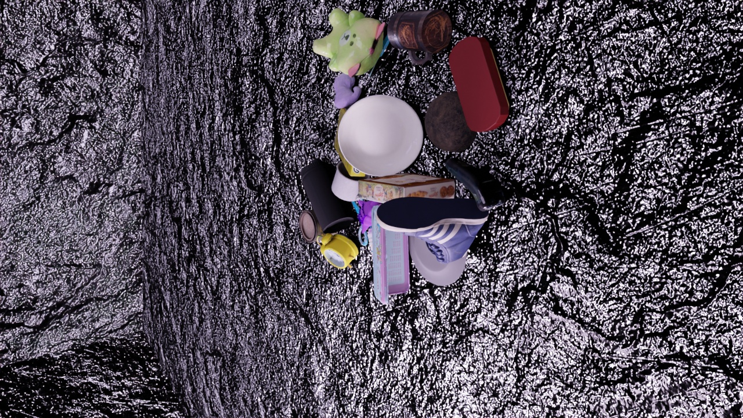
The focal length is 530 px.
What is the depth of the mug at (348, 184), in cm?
130.0
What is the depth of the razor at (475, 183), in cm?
102.4
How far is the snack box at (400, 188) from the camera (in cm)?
110.1
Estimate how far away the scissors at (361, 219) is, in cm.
133.6
